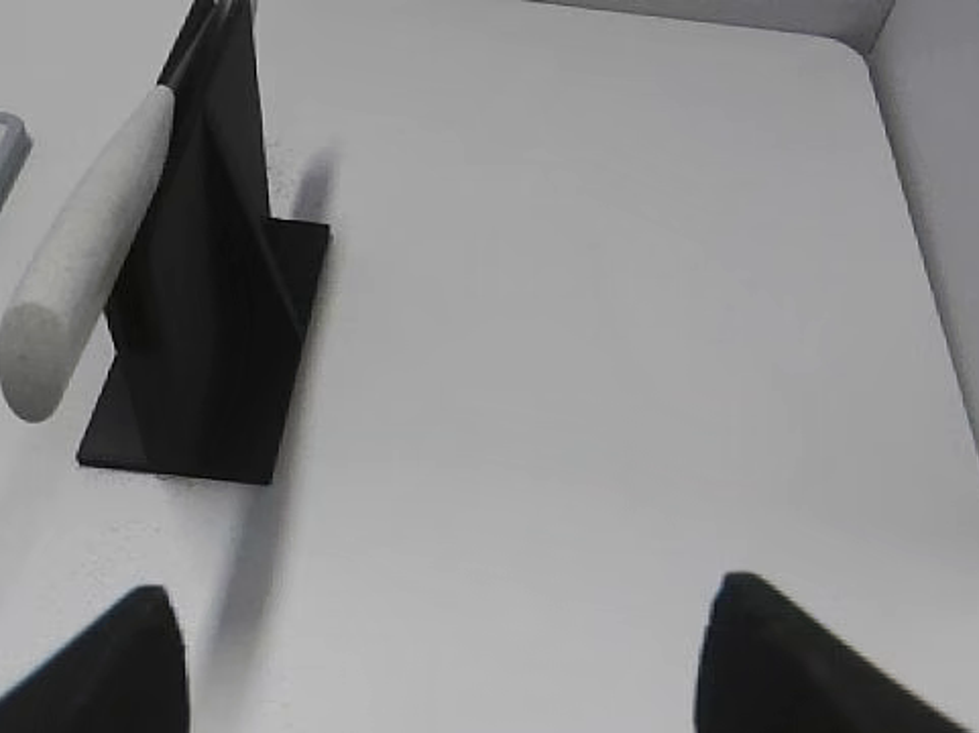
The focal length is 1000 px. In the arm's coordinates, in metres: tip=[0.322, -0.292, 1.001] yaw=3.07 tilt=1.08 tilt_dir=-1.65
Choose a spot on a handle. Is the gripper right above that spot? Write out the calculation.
Handle: pixel (82, 265)
Where the gripper would land: below the image
Offset right in the image ~ -0.094 m
Offset up in the image ~ 0.155 m
Image right, in the arm's axes = (cos(yaw), sin(yaw)) = (cos(3.07), sin(3.07)) = (-0.997, 0.072)
Image up, in the arm's axes = (-sin(yaw), cos(yaw)) = (-0.072, -0.997)
Move = offset right * image right + offset up * image up = -0.094 * (-0.997, 0.072) + 0.155 * (-0.072, -0.997) = (0.083, -0.161) m
New position = tip + move = (0.322, -0.292) + (0.083, -0.161) = (0.405, -0.453) m
Length of the move = sqrt(0.083**2 + (-0.161)**2) = 0.181 m
Lined up (within 0.02 m)? 0.181 >= 0.02, so no
